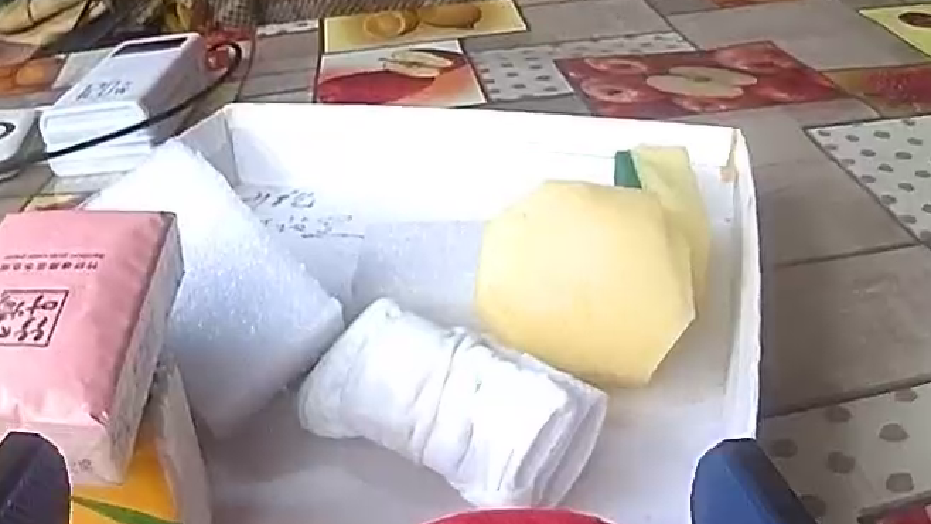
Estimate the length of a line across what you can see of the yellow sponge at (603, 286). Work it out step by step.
Actual span ≈ 6.7 cm
Endpoints: (476, 273), (693, 296)
Apparent span = √((693 - 476)² + (296 - 273)²) = 218 px
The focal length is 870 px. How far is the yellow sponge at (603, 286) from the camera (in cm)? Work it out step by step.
Depth = focal length × actual span / apparent span = 870 × 6.7 / 218 = 26.7 cm
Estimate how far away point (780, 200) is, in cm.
37.1
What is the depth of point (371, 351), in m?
0.238
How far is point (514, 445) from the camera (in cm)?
21.3
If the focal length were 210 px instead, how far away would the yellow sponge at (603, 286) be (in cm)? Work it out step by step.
Depth = focal length × actual span / apparent span = 210 × 6.7 / 218 = 6.5 cm
